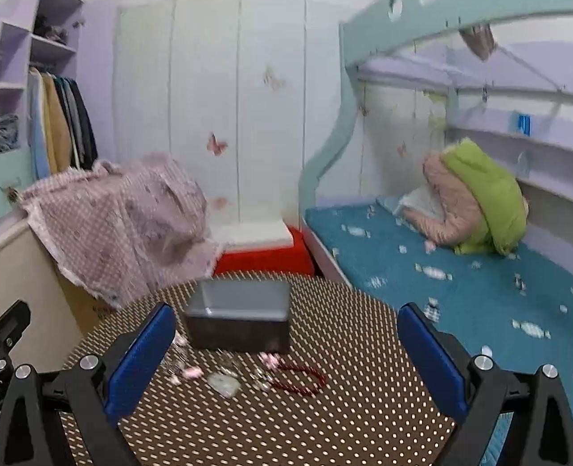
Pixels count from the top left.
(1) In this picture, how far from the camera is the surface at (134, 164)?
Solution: 1.200 metres
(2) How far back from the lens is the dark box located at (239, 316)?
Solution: 0.333 metres
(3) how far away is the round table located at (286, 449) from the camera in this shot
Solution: 0.220 metres
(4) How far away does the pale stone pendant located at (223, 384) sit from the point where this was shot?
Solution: 0.297 metres
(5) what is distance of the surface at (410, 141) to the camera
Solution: 1.709 metres
